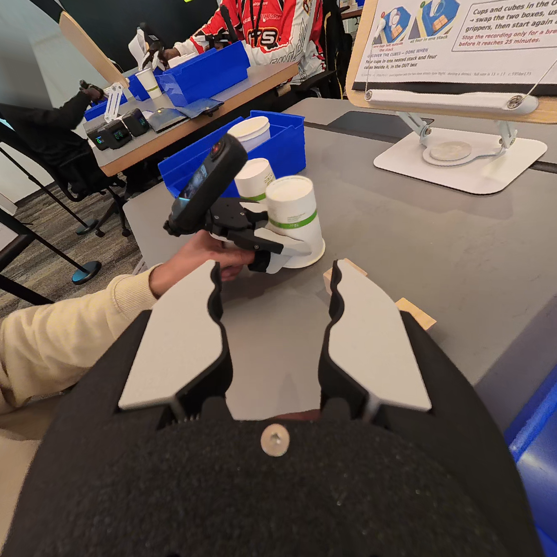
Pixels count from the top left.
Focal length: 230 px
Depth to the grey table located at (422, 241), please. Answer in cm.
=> About 33.4 cm from the camera.
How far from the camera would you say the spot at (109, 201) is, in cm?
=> Around 285.3 cm.
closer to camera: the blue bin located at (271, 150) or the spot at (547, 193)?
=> Looks like the spot at (547, 193).
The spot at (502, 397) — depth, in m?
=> 0.207 m.
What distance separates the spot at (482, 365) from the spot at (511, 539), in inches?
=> They're about 9.7 in apart.
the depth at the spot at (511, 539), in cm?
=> About 4.0 cm from the camera.
